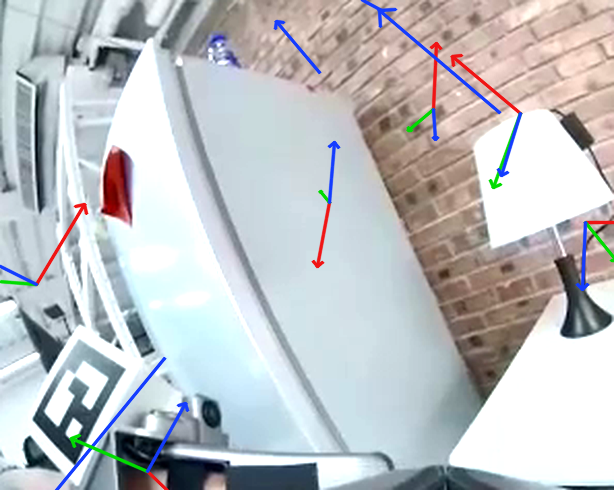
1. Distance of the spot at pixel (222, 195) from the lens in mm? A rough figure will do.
549
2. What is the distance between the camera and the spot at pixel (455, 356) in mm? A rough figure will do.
782
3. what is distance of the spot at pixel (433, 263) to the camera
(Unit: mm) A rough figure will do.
890
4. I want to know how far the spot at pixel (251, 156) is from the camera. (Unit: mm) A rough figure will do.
627
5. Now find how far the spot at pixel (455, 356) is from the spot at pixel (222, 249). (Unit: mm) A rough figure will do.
677
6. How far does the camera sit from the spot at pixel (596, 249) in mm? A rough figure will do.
538
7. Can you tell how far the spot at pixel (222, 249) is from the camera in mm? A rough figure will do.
508
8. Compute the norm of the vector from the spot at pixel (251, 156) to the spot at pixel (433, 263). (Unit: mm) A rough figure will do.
583
